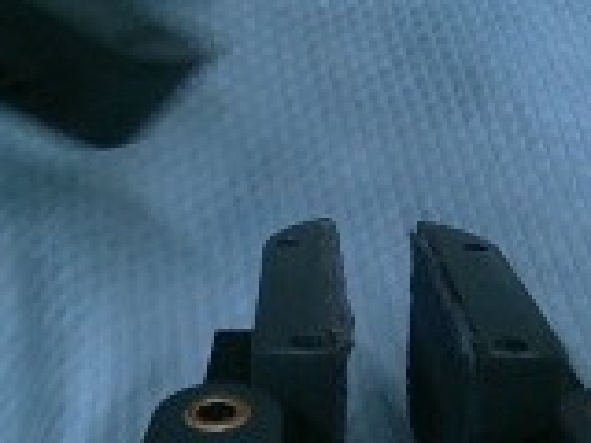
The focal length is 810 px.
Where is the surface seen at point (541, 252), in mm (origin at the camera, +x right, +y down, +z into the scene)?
(39, 5, 127)

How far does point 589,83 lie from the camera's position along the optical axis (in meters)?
0.146

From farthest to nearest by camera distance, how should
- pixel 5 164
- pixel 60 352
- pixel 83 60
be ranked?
1. pixel 5 164
2. pixel 60 352
3. pixel 83 60

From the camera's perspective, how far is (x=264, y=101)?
6.01 inches

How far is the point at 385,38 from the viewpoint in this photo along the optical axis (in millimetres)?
158

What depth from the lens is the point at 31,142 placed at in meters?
0.153

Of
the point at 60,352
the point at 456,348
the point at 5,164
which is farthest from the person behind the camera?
the point at 5,164

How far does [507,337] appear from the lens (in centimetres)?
7.2

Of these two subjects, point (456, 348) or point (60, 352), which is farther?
point (60, 352)

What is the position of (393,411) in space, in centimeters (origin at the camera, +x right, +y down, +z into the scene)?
(1.3, 2.5, 10.4)

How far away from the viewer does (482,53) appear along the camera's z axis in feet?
0.503

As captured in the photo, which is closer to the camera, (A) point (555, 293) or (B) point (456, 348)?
(B) point (456, 348)

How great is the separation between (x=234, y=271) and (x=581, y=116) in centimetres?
6.7

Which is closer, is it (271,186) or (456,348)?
(456,348)

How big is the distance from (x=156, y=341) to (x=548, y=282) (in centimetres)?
6.2

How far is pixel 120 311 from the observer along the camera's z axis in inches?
5.22

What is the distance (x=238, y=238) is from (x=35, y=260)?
3.6 cm

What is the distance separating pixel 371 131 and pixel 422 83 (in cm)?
1.5

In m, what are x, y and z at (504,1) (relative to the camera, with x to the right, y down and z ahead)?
(0.041, -0.043, 0.160)

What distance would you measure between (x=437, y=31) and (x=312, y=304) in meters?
0.092

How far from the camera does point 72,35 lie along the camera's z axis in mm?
103

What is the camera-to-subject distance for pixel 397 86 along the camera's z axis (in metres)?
0.151
